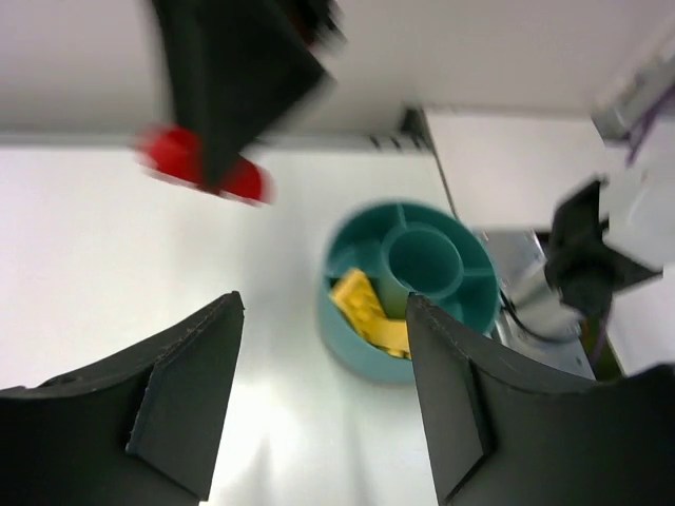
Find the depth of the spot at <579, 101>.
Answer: Somewhere near 0.612 meters.
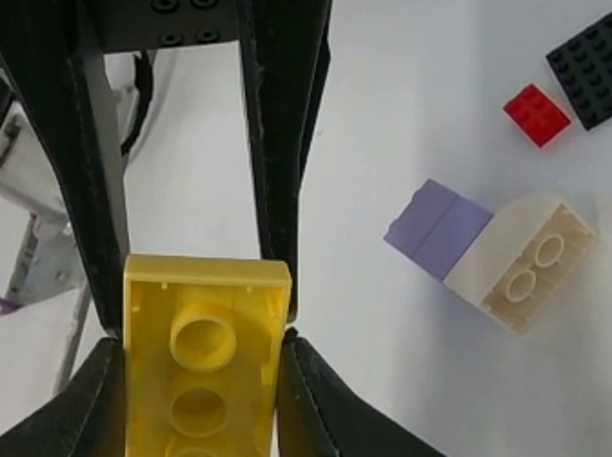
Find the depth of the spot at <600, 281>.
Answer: Somewhere near 0.269 meters.
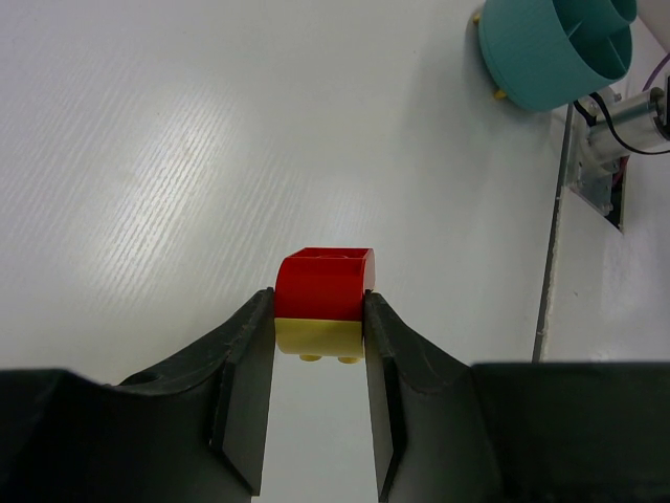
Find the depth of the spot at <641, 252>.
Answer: Somewhere near 0.556 meters.
